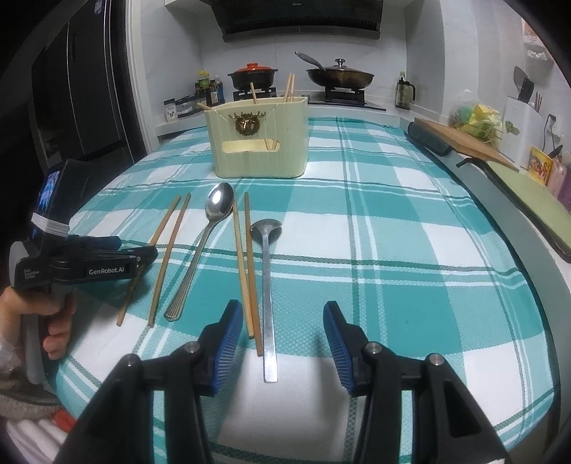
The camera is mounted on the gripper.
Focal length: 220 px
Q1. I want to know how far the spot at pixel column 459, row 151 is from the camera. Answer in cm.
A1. About 30.2 cm.

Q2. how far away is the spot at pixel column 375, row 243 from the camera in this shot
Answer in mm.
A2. About 218 mm.

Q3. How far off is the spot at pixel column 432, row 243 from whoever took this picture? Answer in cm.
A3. About 21.1 cm.

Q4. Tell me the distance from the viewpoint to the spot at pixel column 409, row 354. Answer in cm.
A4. About 12.9 cm.

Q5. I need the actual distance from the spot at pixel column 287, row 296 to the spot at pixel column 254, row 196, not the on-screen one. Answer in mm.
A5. About 173 mm.

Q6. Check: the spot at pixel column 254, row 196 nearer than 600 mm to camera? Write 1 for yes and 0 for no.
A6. 1

